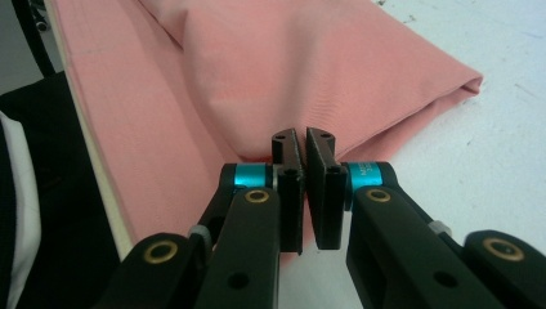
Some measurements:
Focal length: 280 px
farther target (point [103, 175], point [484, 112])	Point [484, 112]
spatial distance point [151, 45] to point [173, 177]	12.1 centimetres
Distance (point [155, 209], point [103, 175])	3.7 centimetres
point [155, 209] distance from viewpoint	12.7 centimetres
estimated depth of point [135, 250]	5.7 centimetres
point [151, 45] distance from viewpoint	20.5 centimetres
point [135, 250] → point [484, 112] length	19.5 centimetres
